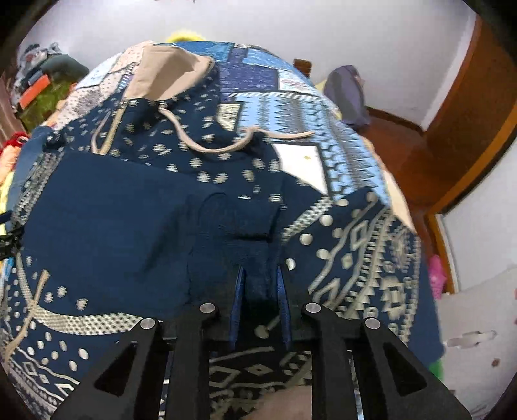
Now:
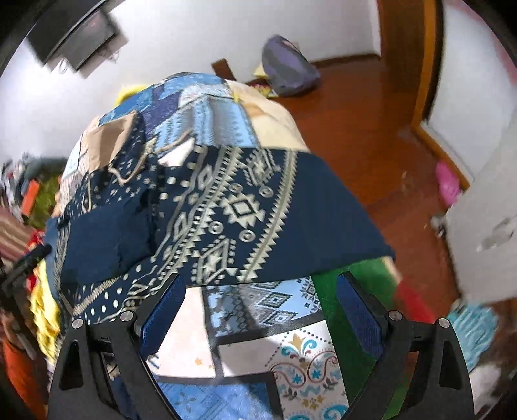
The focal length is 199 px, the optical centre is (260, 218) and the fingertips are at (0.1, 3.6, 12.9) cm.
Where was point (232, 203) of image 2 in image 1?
[390, 287]
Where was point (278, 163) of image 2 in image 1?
[411, 249]
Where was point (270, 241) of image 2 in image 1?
[406, 338]
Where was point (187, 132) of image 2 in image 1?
[306, 134]
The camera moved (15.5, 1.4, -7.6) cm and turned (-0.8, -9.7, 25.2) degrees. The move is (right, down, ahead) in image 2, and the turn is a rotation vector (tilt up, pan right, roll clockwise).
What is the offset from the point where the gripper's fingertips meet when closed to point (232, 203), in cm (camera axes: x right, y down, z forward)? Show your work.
Match in image 1: (390, 287)
Lens distortion: too large to triangulate
Estimated depth ≈ 17.8 cm
Right of the camera = (x - centre x) * depth / focal length = (232 - 260) * 17.8 / 199 = -2.5 cm
Down from the camera = (y - centre y) * depth / focal length = (203 - 218) * 17.8 / 199 = -1.3 cm
Offset = (right, down, depth) - fingertips = (-2.5, -1.3, 17.8) - (0.1, 3.6, 12.9) = (-2.6, -4.9, 4.9) cm
Between the fingers? no
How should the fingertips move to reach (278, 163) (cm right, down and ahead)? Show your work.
Match in image 1: (411, 249)
Lens distortion: too large to triangulate
Estimated depth ≈ 20.3 cm
Right of the camera ≈ 2.0 cm
Down from the camera ≈ -5.8 cm
Offset = (right, down, depth) - fingertips = (2.0, -5.8, 20.3) - (0.1, 3.6, 12.9) = (1.9, -9.4, 7.4) cm
Between the fingers? no
